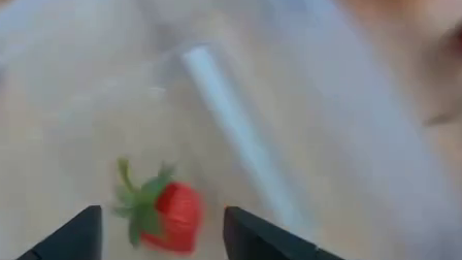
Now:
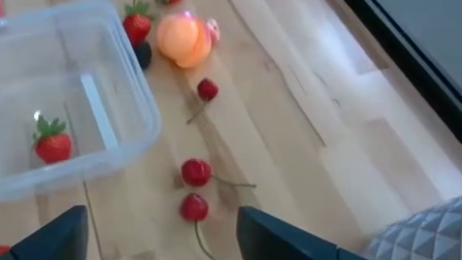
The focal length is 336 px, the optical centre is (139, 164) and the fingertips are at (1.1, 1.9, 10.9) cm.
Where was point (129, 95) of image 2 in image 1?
[296, 80]
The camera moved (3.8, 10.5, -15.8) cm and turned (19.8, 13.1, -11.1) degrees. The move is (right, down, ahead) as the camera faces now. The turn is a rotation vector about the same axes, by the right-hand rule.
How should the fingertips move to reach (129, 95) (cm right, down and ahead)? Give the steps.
Match in image 1: (296, 80)
Lens distortion: small
With the camera's turn undone = (296, 80) rotated by (-19.8, -13.1, 11.1) degrees = (210, 221)
Disparity in y = 221 - 95 = 126 px
Pixels from centre = 221 - 164 = 57 px
Depth = (focal length * move down - pixels from centre * move ahead) / disparity = (336 * 10.5 - 57 * (-15.8)) / 126 = (3528 - (-900.6)) / 126 = 4428.6 / 126 = 35.1 cm
Right of the camera = (x - centre x) * depth / focal length = (129 - 139) * 35.1 / 336 = -1.0 cm
Down from the camera = (y - centre y) * depth / focal length = (95 - 164) * 35.1 / 336 = -7.2 cm
From the fingertips = (right, down, depth) - fingertips = (-1.0, -7.2, 35.1) - (1.1, 1.9, 10.9) = (-2.1, -9.1, 24.2) cm
Between the fingers? no
